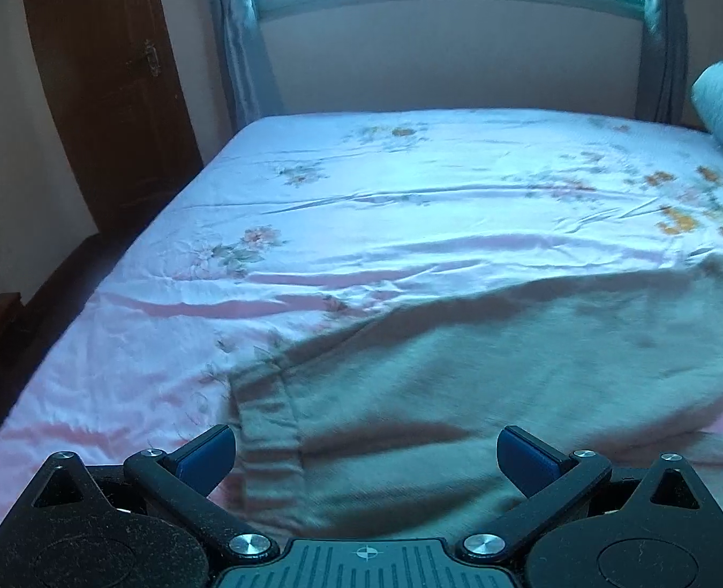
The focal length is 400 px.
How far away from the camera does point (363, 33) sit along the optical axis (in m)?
1.291

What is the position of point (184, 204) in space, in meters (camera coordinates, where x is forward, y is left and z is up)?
(0.700, 0.334, 0.175)

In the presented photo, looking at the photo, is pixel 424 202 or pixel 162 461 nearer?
pixel 162 461

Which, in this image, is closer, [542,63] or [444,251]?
[444,251]

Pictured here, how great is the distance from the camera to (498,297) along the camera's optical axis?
391mm

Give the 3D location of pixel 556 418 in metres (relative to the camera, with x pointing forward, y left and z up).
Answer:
(0.272, -0.150, -0.093)

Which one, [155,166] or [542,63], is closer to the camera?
[542,63]

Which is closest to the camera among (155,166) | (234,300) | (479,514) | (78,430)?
(479,514)

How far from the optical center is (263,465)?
26.3 cm

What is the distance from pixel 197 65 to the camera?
4.561 feet

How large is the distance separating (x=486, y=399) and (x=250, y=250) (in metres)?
0.378

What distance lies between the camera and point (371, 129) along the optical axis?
94.8cm

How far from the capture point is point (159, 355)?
0.400 metres

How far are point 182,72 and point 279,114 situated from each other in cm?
50.6

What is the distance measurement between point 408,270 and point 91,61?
6.399 ft

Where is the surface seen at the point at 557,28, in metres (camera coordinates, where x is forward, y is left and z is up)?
(1.160, -0.744, 1.050)

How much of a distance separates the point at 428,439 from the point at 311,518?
10.3cm

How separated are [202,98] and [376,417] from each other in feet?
5.481

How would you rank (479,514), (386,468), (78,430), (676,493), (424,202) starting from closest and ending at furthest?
(676,493)
(479,514)
(386,468)
(78,430)
(424,202)

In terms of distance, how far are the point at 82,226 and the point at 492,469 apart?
237.6 cm

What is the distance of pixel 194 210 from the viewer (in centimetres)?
67.0

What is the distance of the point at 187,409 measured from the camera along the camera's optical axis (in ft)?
1.121

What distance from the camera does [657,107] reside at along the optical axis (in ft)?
3.895
